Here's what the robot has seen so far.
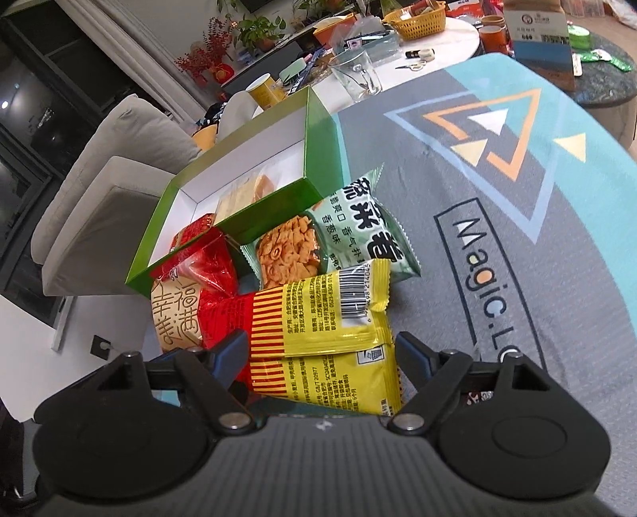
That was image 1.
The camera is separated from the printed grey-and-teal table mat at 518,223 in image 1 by 17.1 cm.
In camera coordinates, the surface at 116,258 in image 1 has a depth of 58.3 cm.
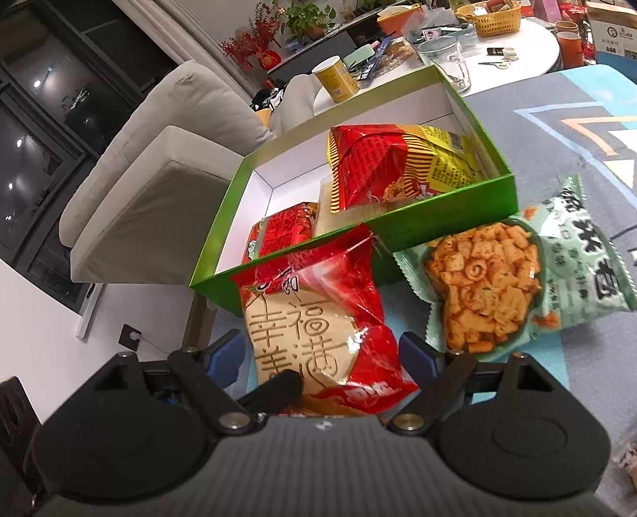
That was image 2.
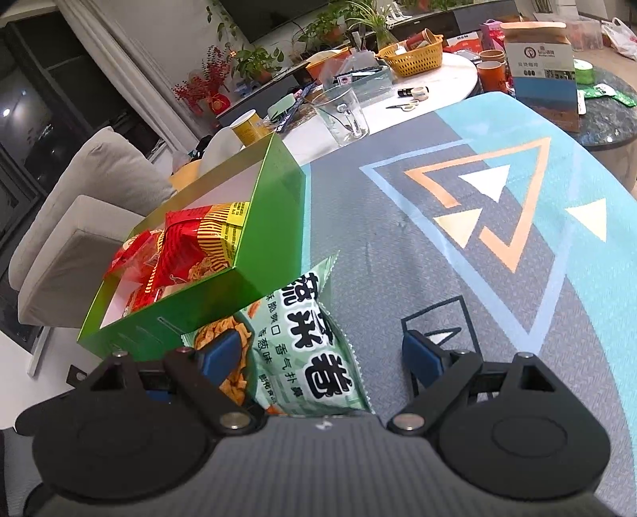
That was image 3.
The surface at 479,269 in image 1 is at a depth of 17.3 cm.
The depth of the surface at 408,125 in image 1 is 28.8 cm.
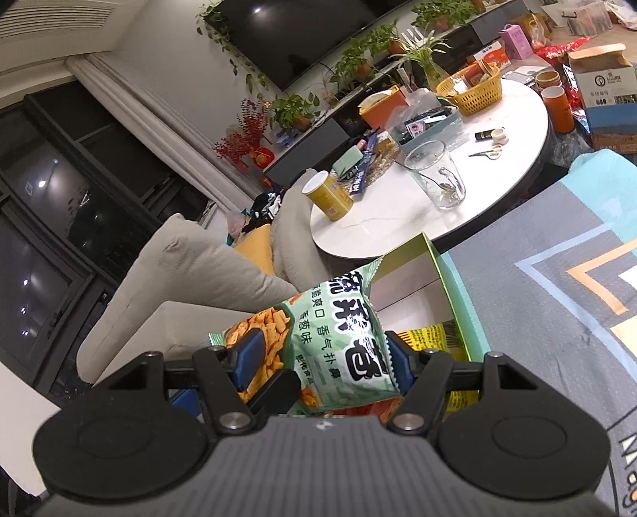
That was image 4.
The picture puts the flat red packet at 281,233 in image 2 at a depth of 29.3 cm.
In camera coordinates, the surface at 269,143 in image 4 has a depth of 217.1 cm.
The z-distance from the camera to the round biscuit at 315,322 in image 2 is 17.9 cm.
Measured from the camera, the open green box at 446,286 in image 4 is 22.0 cm away.
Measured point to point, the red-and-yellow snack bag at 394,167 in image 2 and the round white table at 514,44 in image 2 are 68.0 cm apart.
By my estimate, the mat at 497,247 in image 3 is 16.2 cm from the camera.
